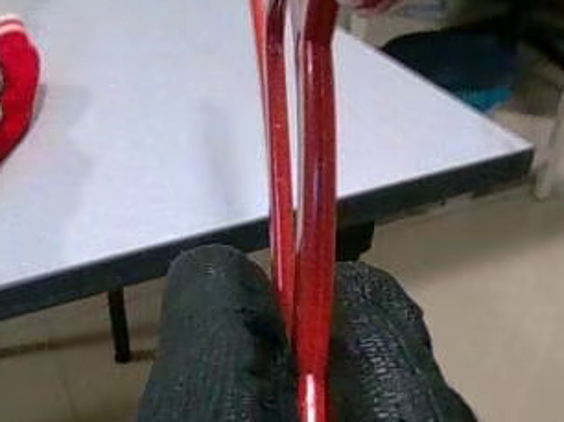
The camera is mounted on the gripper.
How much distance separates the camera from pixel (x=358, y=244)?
Estimated at 39.3 cm.

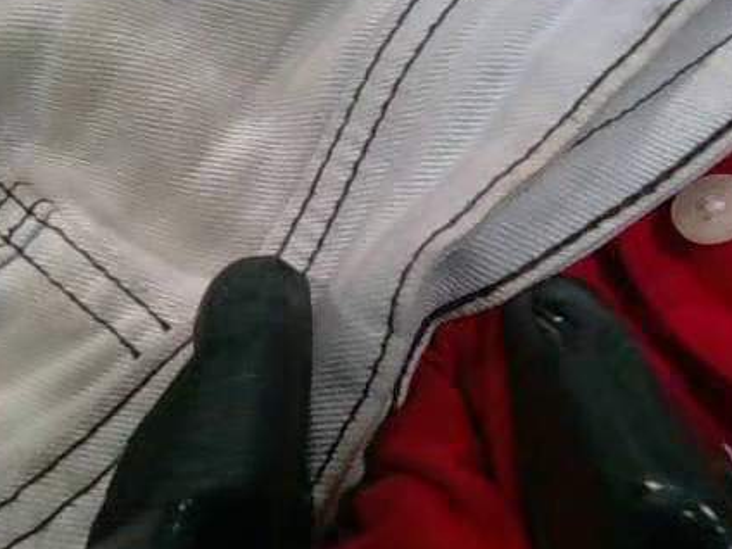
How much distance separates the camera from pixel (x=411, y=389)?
Estimated at 9.5 cm.

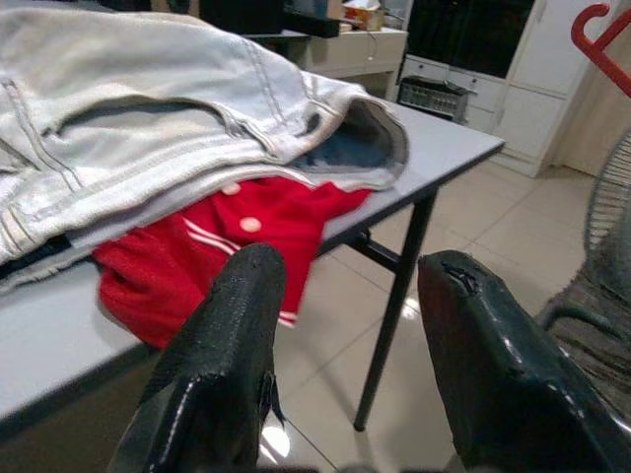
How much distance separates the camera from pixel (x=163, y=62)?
Estimated at 33.6 cm.

